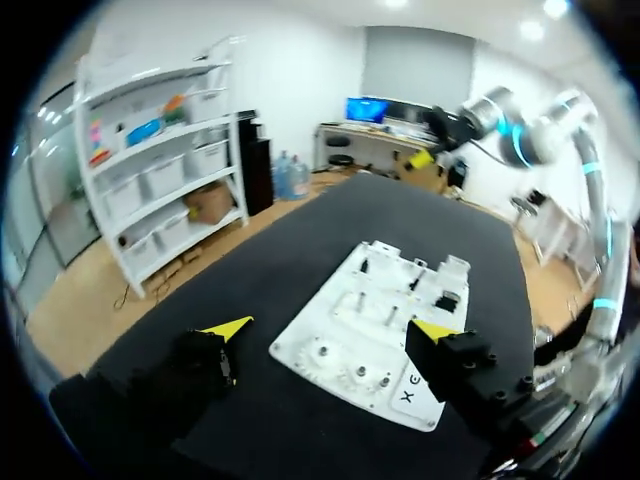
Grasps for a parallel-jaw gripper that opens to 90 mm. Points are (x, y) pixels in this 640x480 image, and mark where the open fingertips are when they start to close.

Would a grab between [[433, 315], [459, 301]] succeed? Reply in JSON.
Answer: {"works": true}

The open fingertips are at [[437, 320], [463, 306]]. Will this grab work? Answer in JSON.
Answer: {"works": false, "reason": "slips"}

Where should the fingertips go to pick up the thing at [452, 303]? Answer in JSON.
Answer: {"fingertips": [[425, 306], [461, 304]]}

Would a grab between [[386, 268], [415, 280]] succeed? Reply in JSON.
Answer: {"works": false, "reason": "misses"}

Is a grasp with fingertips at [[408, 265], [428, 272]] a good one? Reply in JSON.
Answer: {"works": true}

